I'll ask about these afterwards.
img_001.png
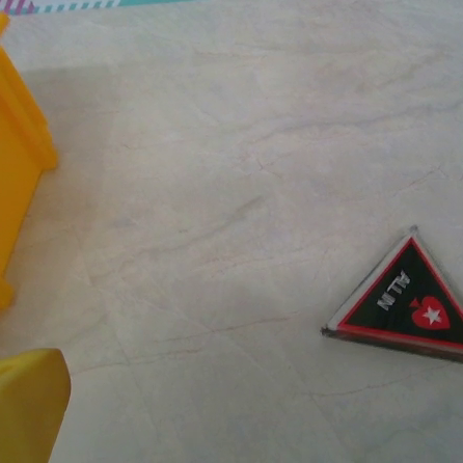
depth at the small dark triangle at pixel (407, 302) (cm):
17.2
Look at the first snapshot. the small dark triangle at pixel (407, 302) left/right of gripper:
right
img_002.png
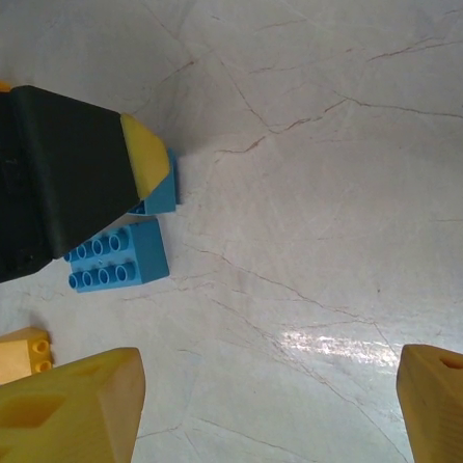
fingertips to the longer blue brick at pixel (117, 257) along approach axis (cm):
11.5
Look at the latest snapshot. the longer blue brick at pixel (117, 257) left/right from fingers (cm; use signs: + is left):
7.9
